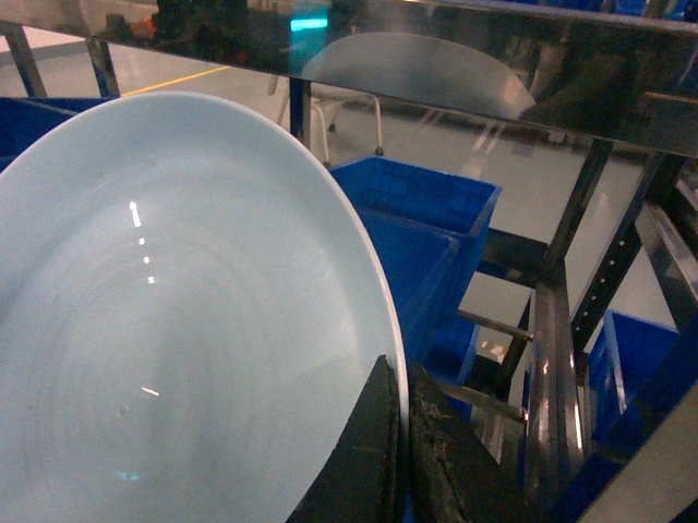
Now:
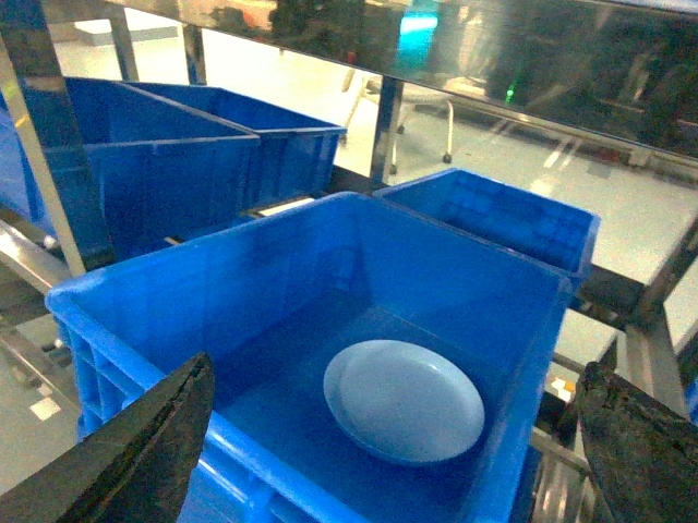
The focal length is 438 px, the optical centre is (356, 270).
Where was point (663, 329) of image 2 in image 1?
[563, 282]
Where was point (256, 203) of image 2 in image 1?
hidden
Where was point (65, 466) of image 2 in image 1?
on the gripper
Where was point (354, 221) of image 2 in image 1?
hidden
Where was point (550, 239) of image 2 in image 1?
[463, 212]
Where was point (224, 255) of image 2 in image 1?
hidden
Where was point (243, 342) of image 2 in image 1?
hidden
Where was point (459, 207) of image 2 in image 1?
[378, 192]
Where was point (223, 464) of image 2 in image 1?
hidden
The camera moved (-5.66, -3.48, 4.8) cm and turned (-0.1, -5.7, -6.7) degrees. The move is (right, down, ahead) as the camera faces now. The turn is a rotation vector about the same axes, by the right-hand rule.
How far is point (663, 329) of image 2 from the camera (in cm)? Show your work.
Same point in image 1: (563, 282)
Lens distortion: small
With the camera's turn undone = (563, 282) rotated by (0.1, 5.7, 6.7) degrees = (616, 310)
Shift in x = 616 - 663 = -47 px
Pixels from centre = 616 - 356 = 260 px
Depth = (focal length × move right - pixels from centre × move ahead) / shift = (438 × (-5.66) - 260 × 4.8) / (-47) = (-2479.08 - 1248) / (-47) = -3727.08 / (-47) = 79.3 cm
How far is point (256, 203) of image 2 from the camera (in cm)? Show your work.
Same point in image 1: hidden, so can't triangulate
Estimated depth ≈ 96.7 cm
